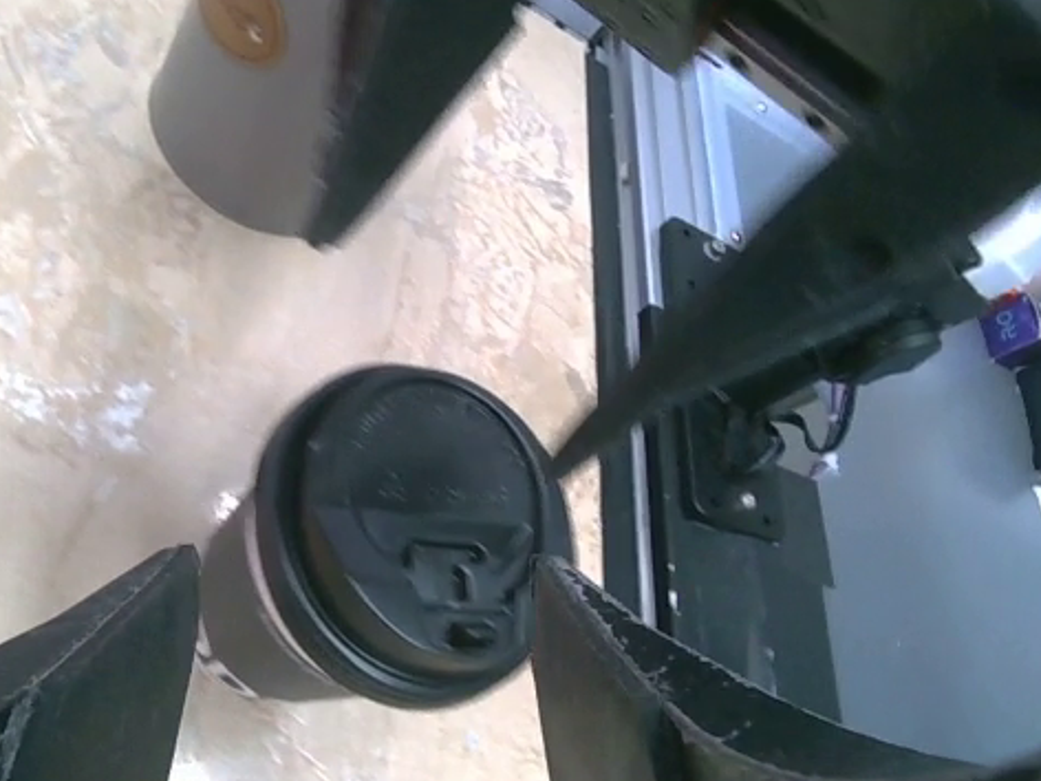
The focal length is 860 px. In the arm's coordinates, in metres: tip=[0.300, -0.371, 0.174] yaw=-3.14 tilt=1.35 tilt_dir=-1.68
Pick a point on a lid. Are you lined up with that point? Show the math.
Lid: pixel (431, 508)
Spot straight below the gripper: (144, 714)
Error right in the picture ≈ 0.038 m
Error up in the picture ≈ 0.035 m
Picture right, in the arm's axes = (cos(yaw), sin(yaw)) = (cos(-3.14), sin(-3.14)) = (-1.000, -0.002)
Picture up, in the arm's axes = (-sin(yaw), cos(yaw)) = (0.002, -1.000)
Move = error right × picture right + error up × picture up = 0.038 × (-1.000, -0.002) + 0.035 × (0.002, -1.000) = (-0.038, -0.035) m
New position = tip + move = (0.300, -0.371) + (-0.038, -0.035) = (0.262, -0.406) m
Length of the move = √((-0.038)² + (-0.035)²) = 0.052 m
Lined up (within 0.02 m)? 0.052 ≥ 0.02, so no
